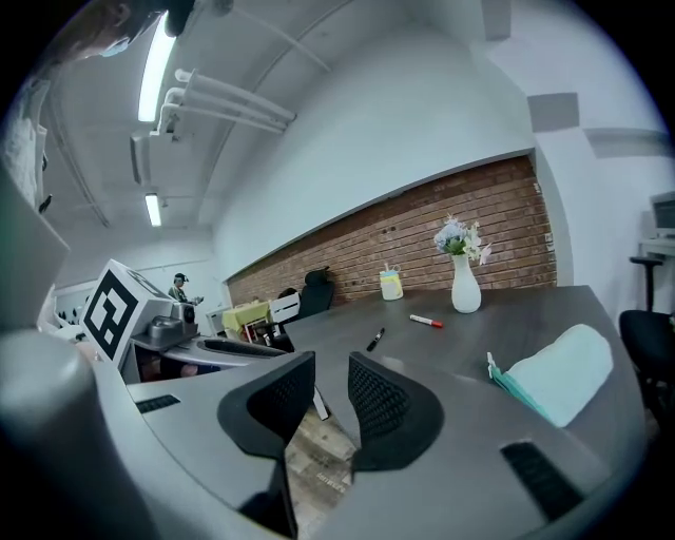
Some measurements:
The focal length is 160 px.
**Would you say the spot at (x=258, y=195) or the pen @ (x=375, y=338) is farther from the camera?**
The spot at (x=258, y=195)

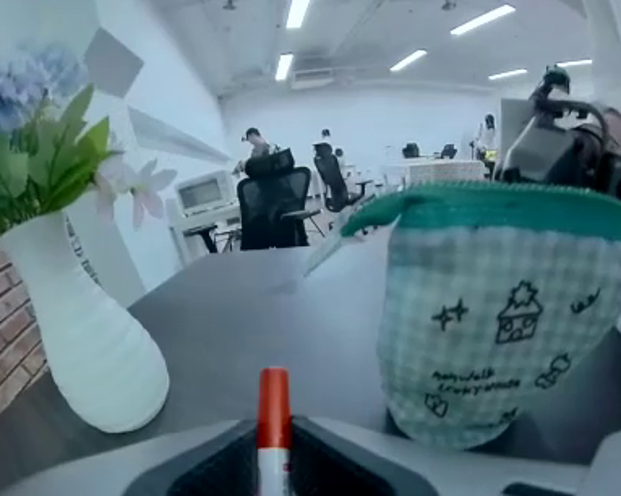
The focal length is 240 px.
**Would you say the spot at (x=339, y=402) or the pen @ (x=271, y=488) is farther from the camera?**
The spot at (x=339, y=402)

